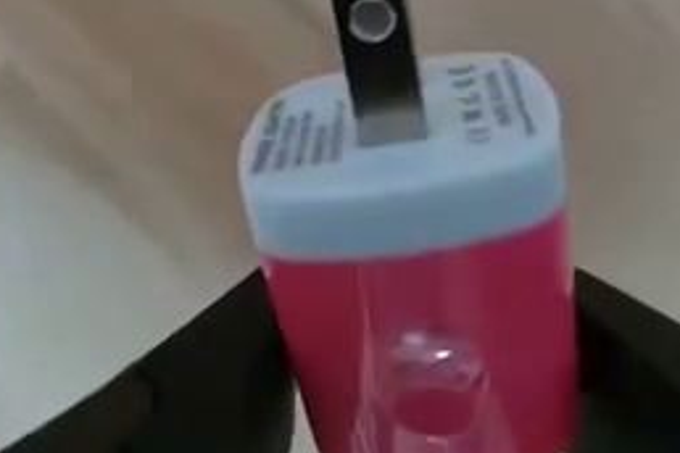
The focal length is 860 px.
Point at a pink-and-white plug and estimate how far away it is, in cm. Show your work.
Pixel: (399, 159)
Endpoints: (248, 217), (564, 196)
Span in pixels = sqrt((564 - 248)^2 + (217 - 196)^2) = 317 px
True span ≈ 2.9 cm
Distance from the camera = focal length * true span / span in pixels = 860 * 2.9 / 317 = 7.9 cm
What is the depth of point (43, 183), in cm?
12.1
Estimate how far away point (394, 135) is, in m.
0.08
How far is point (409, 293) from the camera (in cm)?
7.7
